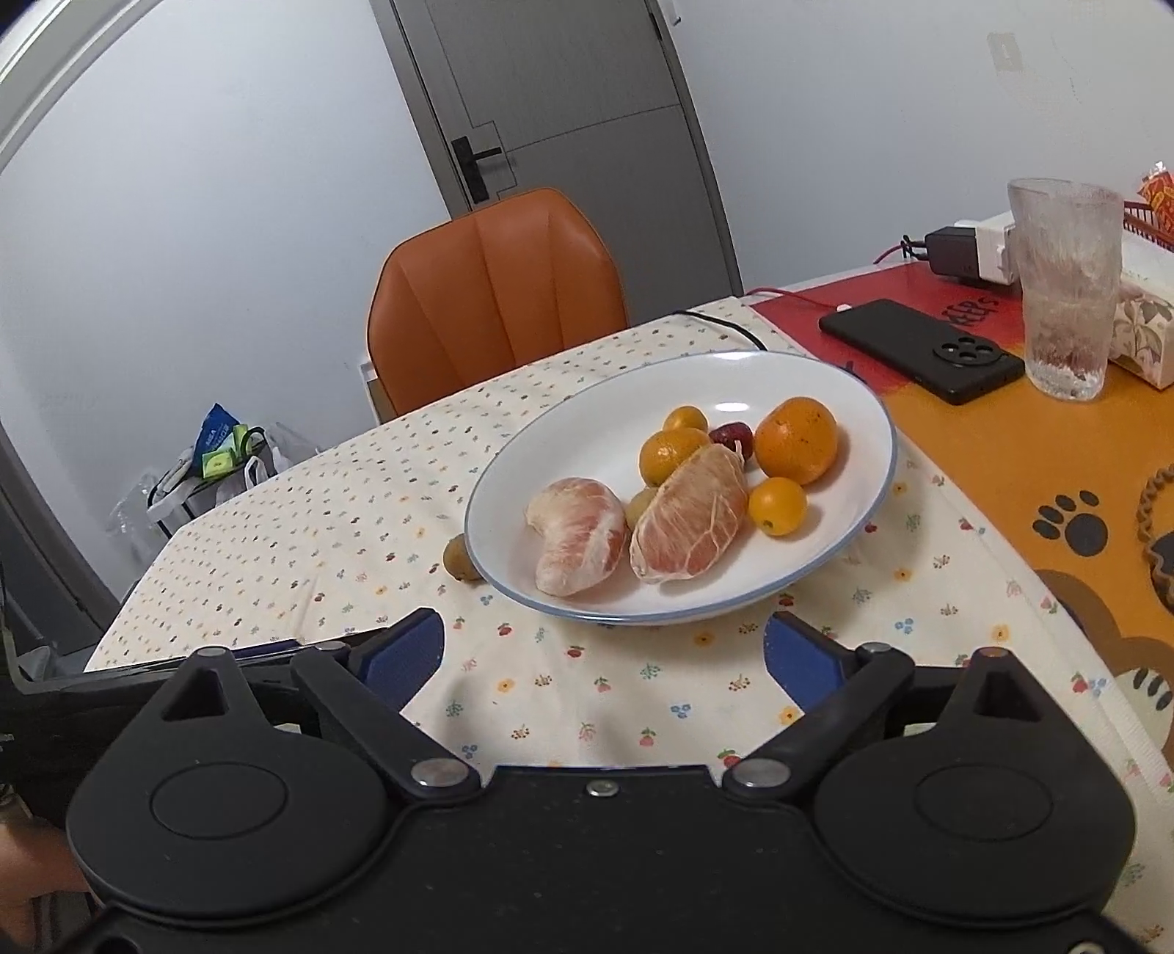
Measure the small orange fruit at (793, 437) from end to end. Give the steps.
True span ≈ 3.8 cm
Opposite edges: (768, 413), (826, 470)
Span in the image = √((826 - 768)² + (470 - 413)²) = 81 px
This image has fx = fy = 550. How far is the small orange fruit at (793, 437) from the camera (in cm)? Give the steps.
Depth = focal length · true span / span in the image = 550 · 3.8 / 81 = 25.8 cm
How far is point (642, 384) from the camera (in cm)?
33.9
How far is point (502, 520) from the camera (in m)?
0.276
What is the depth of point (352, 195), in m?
1.532
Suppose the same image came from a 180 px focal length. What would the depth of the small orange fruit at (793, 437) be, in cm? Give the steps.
Depth = focal length · true span / span in the image = 180 · 3.8 / 81 = 8.4 cm
